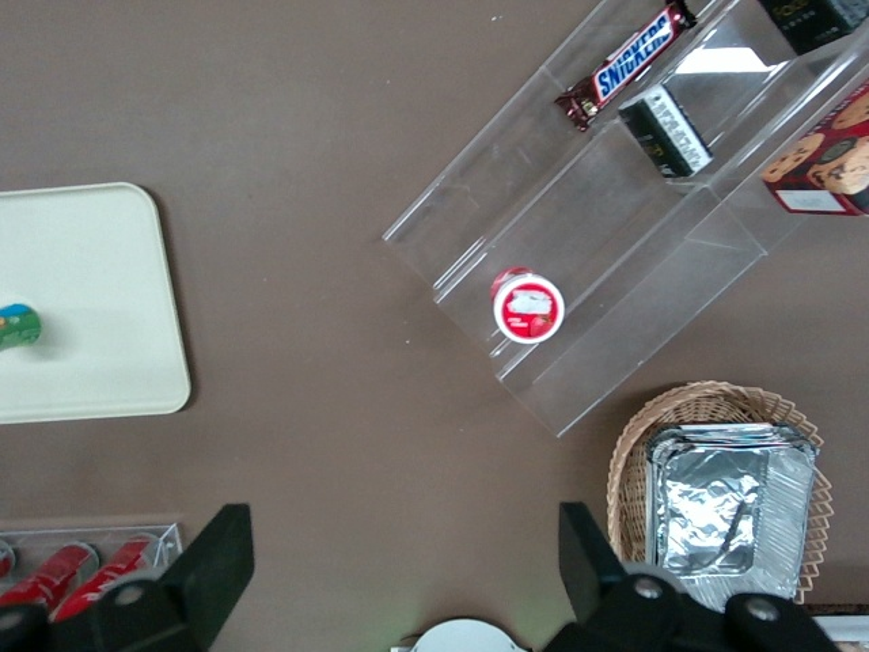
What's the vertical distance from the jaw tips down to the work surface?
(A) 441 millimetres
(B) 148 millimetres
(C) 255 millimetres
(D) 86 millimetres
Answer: A
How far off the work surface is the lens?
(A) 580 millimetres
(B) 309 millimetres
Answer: A
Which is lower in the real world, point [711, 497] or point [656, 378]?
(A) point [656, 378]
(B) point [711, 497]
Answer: A
